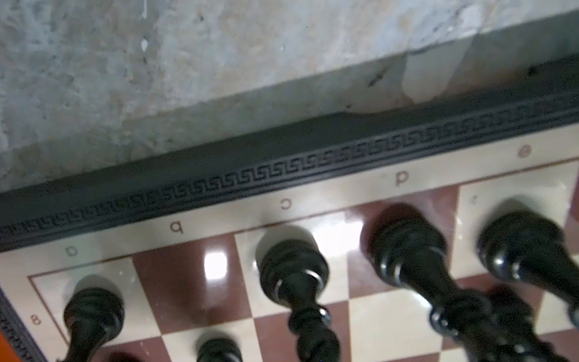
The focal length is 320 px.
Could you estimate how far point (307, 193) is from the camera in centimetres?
9.0

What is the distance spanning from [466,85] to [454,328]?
6.3 cm

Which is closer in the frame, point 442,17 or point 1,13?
point 1,13

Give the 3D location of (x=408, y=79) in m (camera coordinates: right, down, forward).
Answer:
(0.031, -0.026, 0.101)

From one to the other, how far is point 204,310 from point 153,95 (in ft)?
0.207

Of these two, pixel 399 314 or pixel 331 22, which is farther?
pixel 399 314

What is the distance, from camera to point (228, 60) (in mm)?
88

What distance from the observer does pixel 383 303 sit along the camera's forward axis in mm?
112

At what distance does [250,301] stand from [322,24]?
0.077 m

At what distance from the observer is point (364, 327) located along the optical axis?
4.52 inches

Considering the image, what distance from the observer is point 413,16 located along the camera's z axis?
95mm

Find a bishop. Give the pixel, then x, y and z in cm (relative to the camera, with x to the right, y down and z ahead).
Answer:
[297, 282], at (0.1, 2.5, 8.7)

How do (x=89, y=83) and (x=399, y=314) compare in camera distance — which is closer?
(x=89, y=83)

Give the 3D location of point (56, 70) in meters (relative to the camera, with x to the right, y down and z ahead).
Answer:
(-0.062, -0.028, 0.077)

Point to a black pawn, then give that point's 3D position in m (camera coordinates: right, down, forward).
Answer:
(218, 354), at (-0.023, 0.053, 0.102)

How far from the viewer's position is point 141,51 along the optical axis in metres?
0.081

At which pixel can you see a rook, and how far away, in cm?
[91, 316], 8.2 cm

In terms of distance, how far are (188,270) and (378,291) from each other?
6.0 cm

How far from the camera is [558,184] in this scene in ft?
0.347

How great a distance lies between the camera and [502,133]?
96 millimetres
